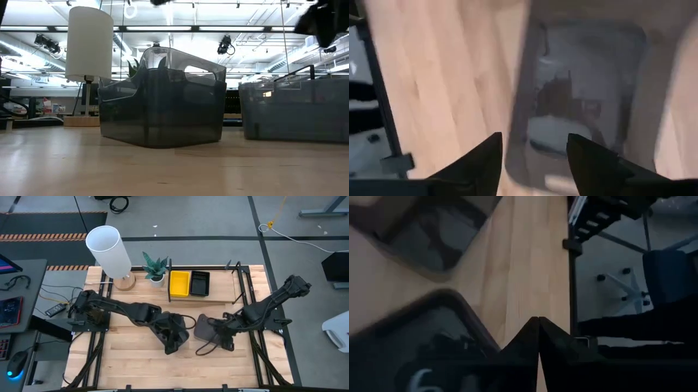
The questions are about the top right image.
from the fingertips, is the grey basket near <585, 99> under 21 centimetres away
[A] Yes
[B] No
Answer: A
